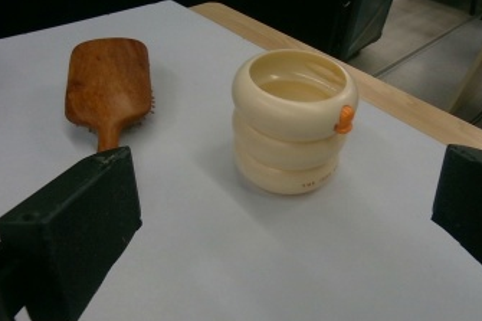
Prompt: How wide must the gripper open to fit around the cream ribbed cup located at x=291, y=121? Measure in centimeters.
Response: About 9.8 centimeters.

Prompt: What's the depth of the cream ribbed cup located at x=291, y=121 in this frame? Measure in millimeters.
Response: Around 224 millimeters.

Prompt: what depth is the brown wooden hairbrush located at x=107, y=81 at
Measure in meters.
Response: The depth is 0.315 meters.

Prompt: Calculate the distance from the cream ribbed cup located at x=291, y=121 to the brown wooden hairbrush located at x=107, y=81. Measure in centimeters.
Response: 20.7 centimeters or so.

